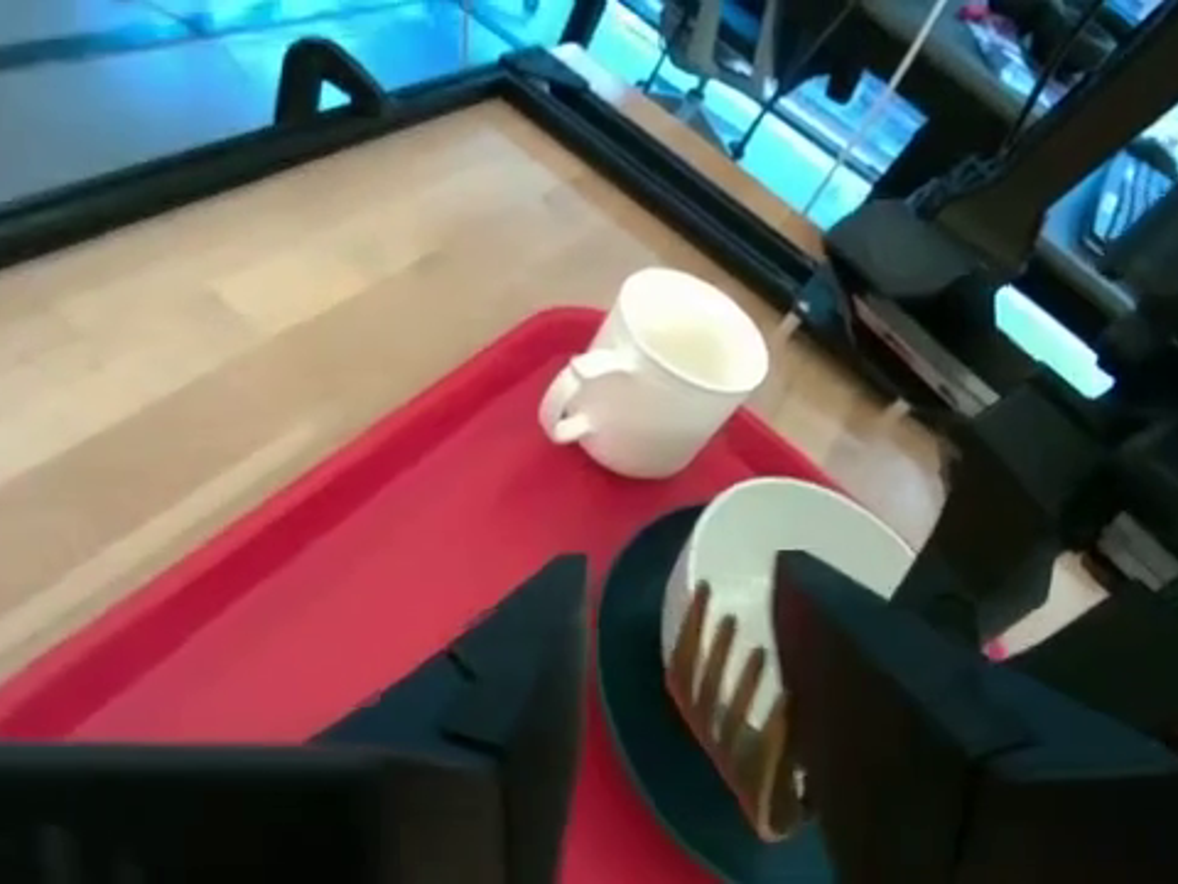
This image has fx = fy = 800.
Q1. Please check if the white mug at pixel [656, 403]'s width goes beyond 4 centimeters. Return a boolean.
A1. true

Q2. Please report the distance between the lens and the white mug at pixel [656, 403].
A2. 40.5 centimeters

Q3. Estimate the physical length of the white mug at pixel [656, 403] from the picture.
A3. 11.8 centimeters

